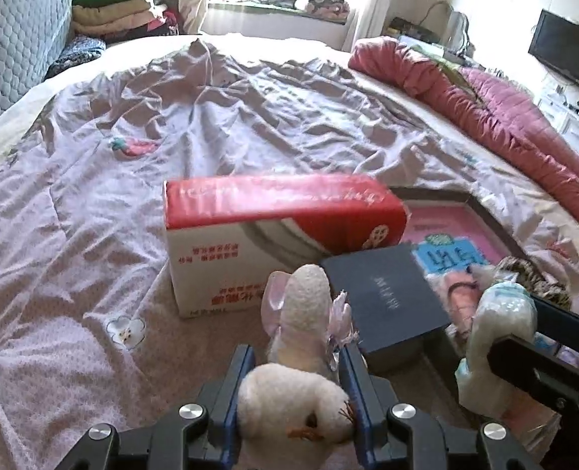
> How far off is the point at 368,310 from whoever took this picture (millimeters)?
Approx. 182 millimeters.
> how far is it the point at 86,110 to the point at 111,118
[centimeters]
Approx. 6.7 centimeters.
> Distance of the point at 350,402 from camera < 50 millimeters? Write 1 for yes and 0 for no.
0
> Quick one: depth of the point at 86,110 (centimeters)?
Approx. 44.1 centimeters.
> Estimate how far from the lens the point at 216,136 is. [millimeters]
Approx. 428 millimeters.
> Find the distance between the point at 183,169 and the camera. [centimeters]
Approx. 37.0 centimeters.
